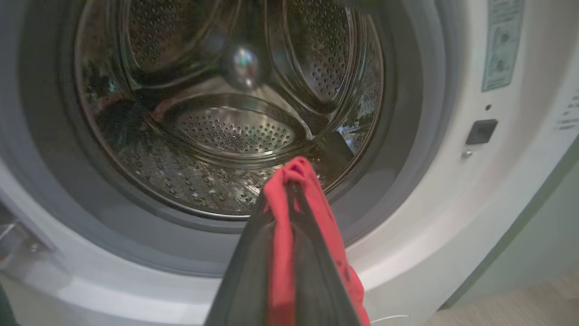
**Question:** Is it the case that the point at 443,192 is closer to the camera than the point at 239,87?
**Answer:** Yep.

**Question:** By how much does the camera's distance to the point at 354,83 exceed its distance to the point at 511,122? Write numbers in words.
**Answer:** Thirty-three centimetres.

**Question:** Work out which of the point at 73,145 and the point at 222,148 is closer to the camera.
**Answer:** The point at 73,145.

